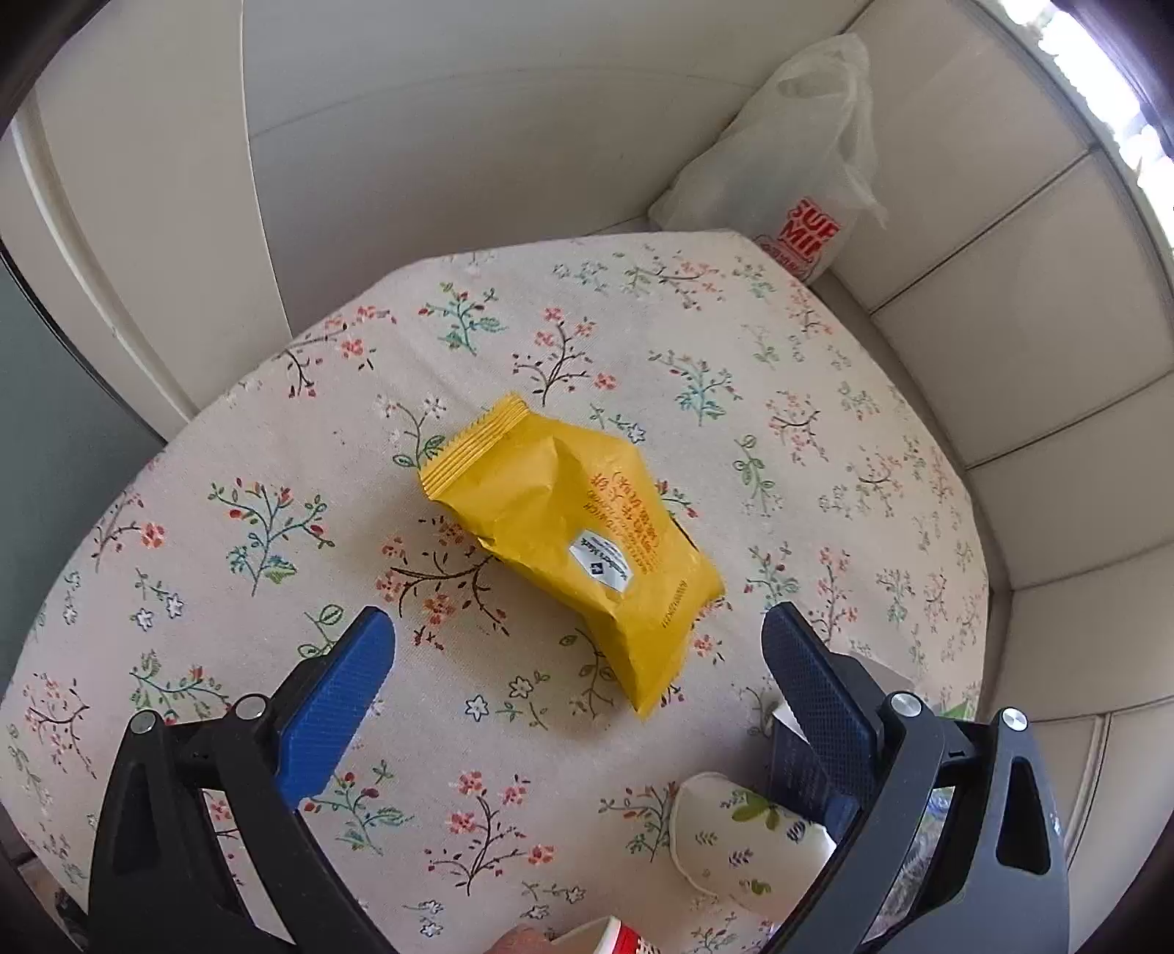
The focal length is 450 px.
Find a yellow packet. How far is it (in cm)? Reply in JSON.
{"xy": [564, 501], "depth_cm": 15.8}
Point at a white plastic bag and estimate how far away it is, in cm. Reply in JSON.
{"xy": [789, 173], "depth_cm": 46.4}
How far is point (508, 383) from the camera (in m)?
0.196
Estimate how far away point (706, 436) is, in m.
0.227
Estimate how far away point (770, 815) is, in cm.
12.7
